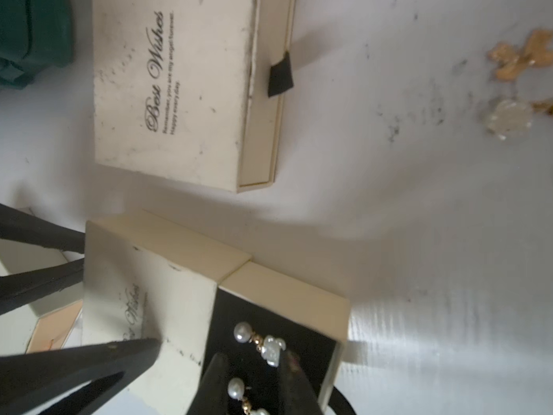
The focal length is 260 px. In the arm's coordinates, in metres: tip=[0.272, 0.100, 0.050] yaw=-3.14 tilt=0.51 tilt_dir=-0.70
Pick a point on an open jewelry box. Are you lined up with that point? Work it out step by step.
Open jewelry box: pixel (151, 310)
Going straight down, the gripper lands at: (255, 356)
Gap right in the image ≈ -0.052 m
Gap up in the image ≈ 0.007 m
Image right, in the arm's axes = (cos(yaw), sin(yaw)) = (cos(-3.14), sin(-3.14)) = (-1.000, -0.002)
Image up, in the arm's axes = (-sin(yaw), cos(yaw)) = (0.002, -1.000)
Move = gap right × image right + gap up × image up = -0.052 × (-1.000, -0.002) + 0.007 × (0.002, -1.000) = (0.052, -0.007) m
Goal = tip + move = (0.272, 0.100) + (0.052, -0.007) = (0.324, 0.093) m
Length of the move = √(0.052² + (-0.007)²) = 0.052 m
Lined up (within 0.02 m)? 0.052 ≥ 0.02, so no
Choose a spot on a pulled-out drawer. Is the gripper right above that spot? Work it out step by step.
Pulled-out drawer: pixel (298, 302)
Going straight down, the gripper lands at: (255, 356)
Gap right in the image ≈ 0.014 m
Gap up in the image ≈ 0.018 m
Image right, in the arm's axes = (cos(yaw), sin(yaw)) = (cos(-3.14), sin(-3.14)) = (-1.000, -0.002)
Image up, in the arm's axes = (-sin(yaw), cos(yaw)) = (0.002, -1.000)
Move = gap right × image right + gap up × image up = 0.014 × (-1.000, -0.002) + 0.018 × (0.002, -1.000) = (-0.014, -0.018) m
Goal = tip + move = (0.272, 0.100) + (-0.014, -0.018) = (0.258, 0.082) m
Length of the move = √((-0.014)² + (-0.018)²) = 0.023 m
Lined up (within 0.02 m)? 0.023 ≥ 0.02, so no
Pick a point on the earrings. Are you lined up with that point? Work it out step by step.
Earrings: pixel (236, 389)
Going straight down, the gripper lands at: (255, 356)
Gap right in the image ≈ -0.006 m
Gap up in the image ≈ -0.014 m
Image right, in the arm's axes = (cos(yaw), sin(yaw)) = (cos(-3.14), sin(-3.14)) = (-1.000, -0.002)
Image up, in the arm's axes = (-sin(yaw), cos(yaw)) = (0.002, -1.000)
Move = gap right × image right + gap up × image up = -0.006 × (-1.000, -0.002) + (-0.014) × (0.002, -1.000) = (0.006, 0.014) m
Goal = tip + move = (0.272, 0.100) + (0.006, 0.014) = (0.278, 0.114) m
Length of the move = √(0.006² + 0.014²) = 0.015 m
Lined up (within 0.02 m)? 0.015 < 0.02, so yes
